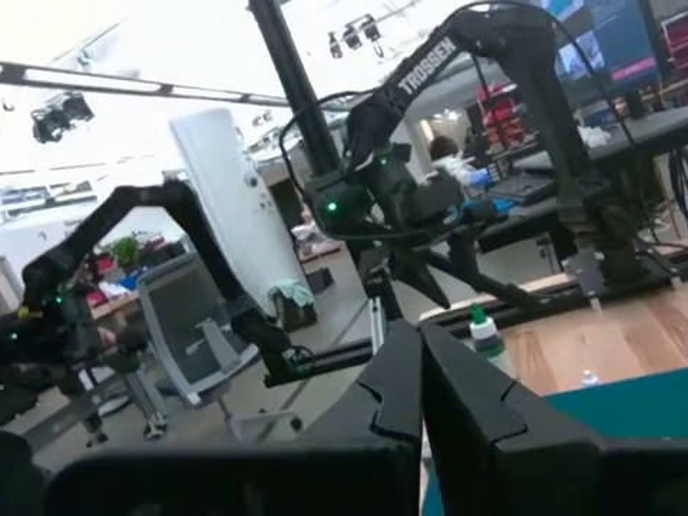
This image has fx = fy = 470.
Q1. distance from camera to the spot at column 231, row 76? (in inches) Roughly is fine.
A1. It's about 161 inches away.

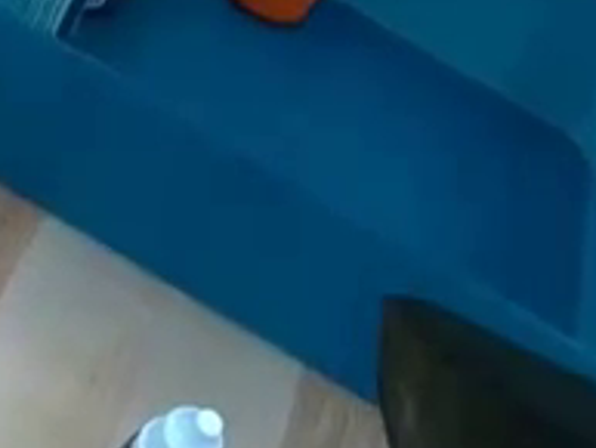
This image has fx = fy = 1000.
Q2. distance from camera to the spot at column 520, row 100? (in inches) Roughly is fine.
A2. It's about 17 inches away.

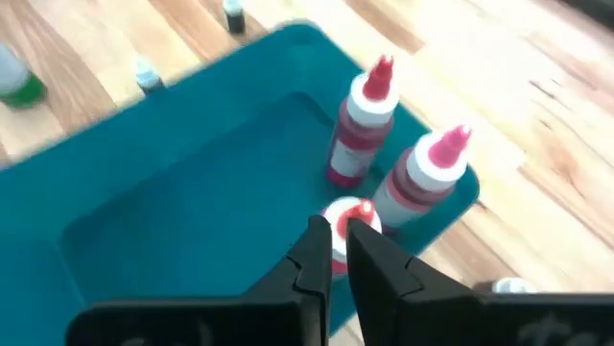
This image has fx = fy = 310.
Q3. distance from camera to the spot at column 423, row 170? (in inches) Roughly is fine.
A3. It's about 6 inches away.

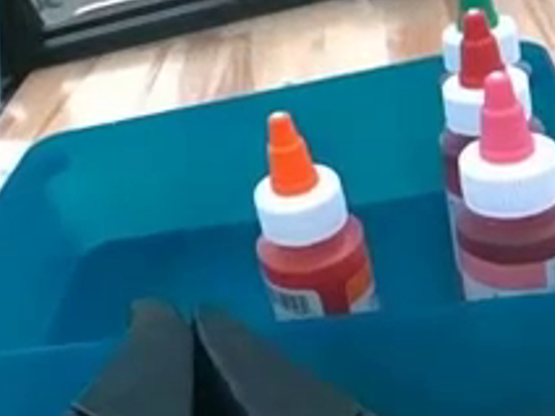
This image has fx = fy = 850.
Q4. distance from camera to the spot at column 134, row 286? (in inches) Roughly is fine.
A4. It's about 17 inches away.

